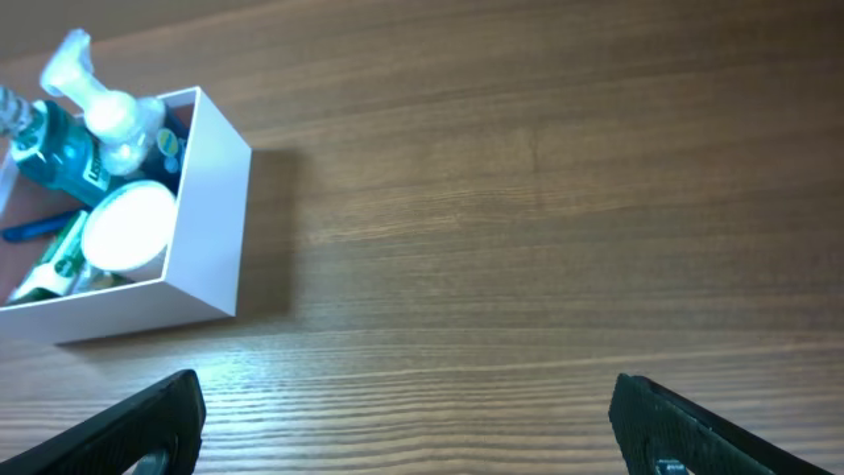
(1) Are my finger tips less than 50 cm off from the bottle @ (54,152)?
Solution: Yes.
